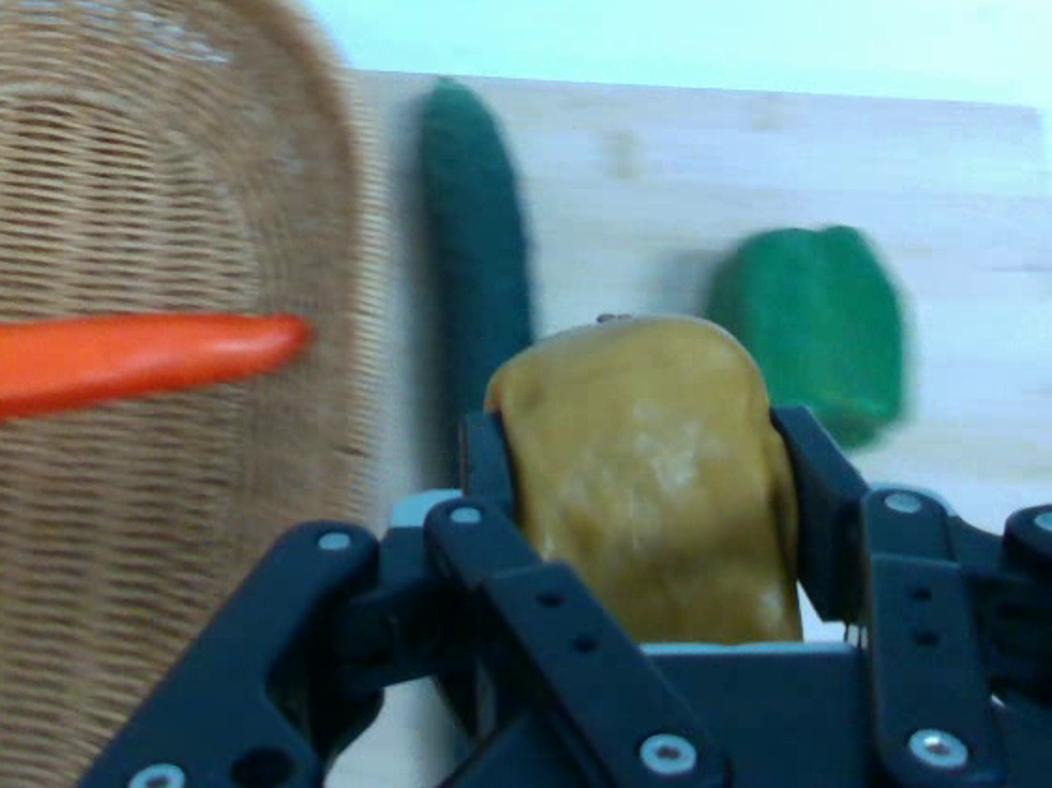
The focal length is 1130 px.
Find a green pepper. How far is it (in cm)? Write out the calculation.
Position in the image: (809, 322)
Edges: (752, 236), (898, 417)
Apparent size = sqrt((898 - 752)**2 + (417 - 236)**2) = 233 px
Real size ~ 8.0 cm
Distance from the camera = focal length * real size / apparent size = 1130 * 8.0 / 233 = 38.8 cm
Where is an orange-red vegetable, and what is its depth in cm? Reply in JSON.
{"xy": [60, 375], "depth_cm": 36.8}
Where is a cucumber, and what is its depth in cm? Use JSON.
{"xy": [476, 248], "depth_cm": 40.7}
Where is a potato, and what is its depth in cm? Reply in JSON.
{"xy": [657, 481], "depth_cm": 16.4}
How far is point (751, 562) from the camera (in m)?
0.161
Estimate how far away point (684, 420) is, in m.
0.169
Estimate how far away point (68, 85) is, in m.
0.435
